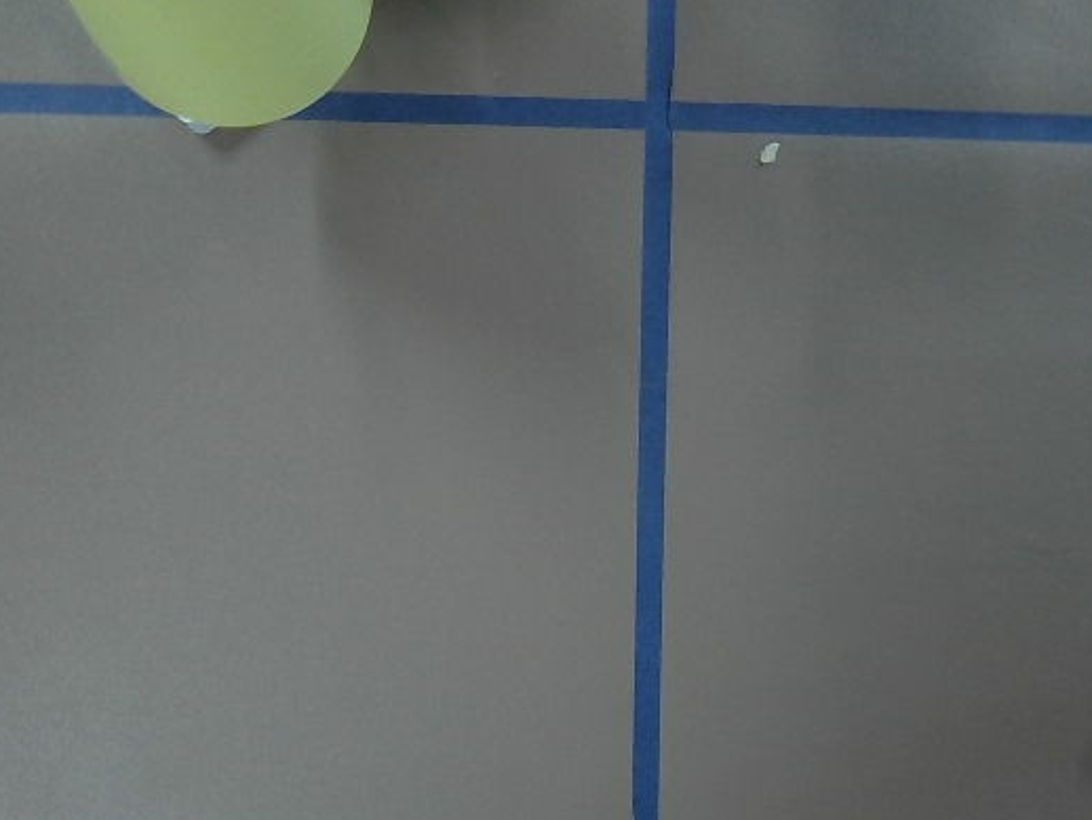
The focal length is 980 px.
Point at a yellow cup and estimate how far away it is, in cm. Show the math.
Pixel: (213, 53)
Opposite edges: (108, 55), (355, 55)
Size in the image = 355 - 108 = 247 px
Real size: about 6.0 cm
Depth = focal length * real size / size in the image = 980 * 6.0 / 247 = 23.8 cm
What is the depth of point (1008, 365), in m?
0.354
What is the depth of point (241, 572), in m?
0.345
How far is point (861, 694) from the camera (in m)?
0.363
